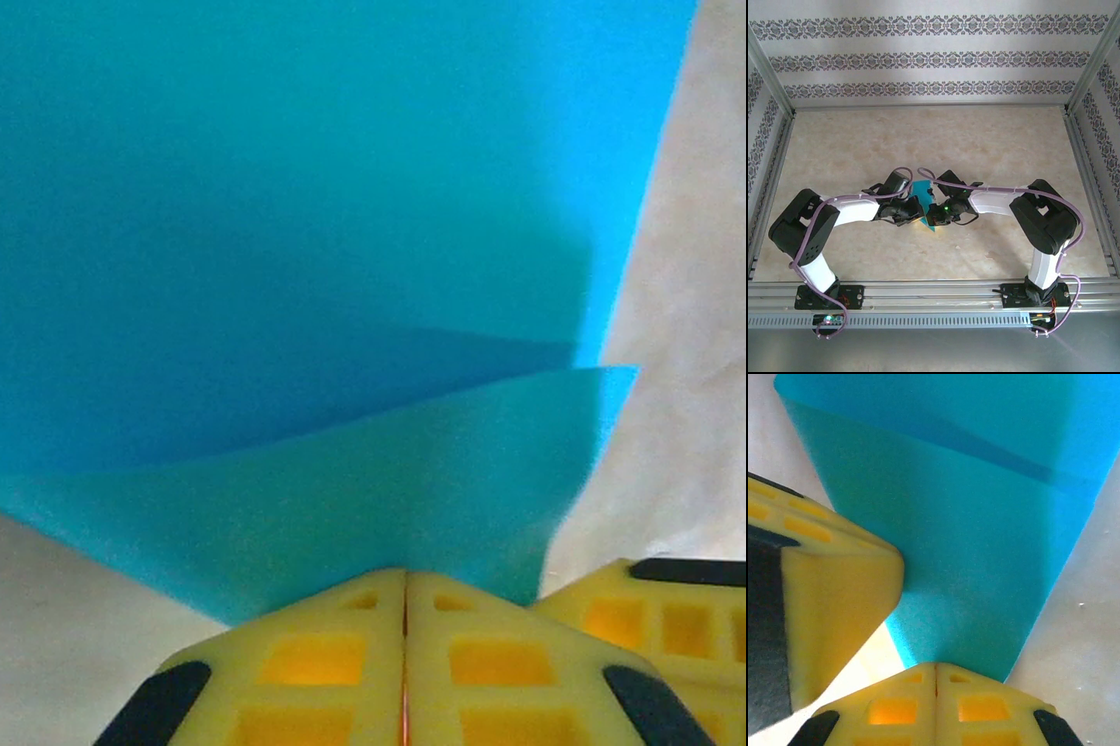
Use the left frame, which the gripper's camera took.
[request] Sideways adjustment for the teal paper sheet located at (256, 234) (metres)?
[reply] 0.016 metres to the left
